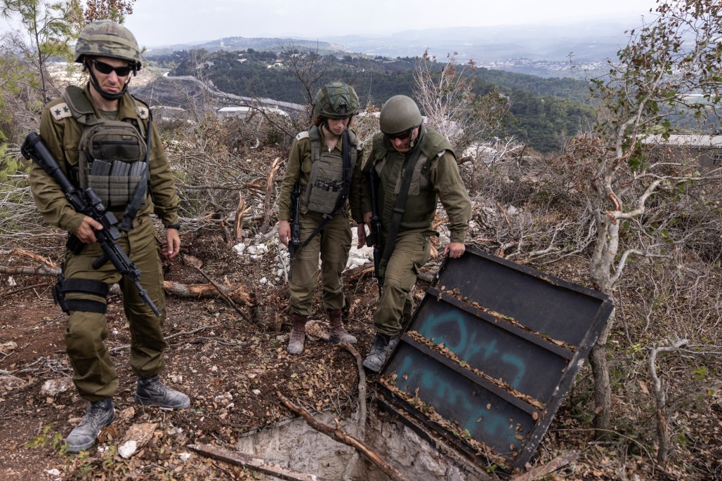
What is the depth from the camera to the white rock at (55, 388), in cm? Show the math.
Edges: (40, 392), (72, 380)
Real size parallel to the image plane ≈ 21.4 cm
Apparent size = √((72 − 40)² + (392 − 380)²) = 34 px
Focal length ≈ 470 px
Depth = focal length × real size / apparent size = 470 × 21.4 / 34 = 295.8 cm
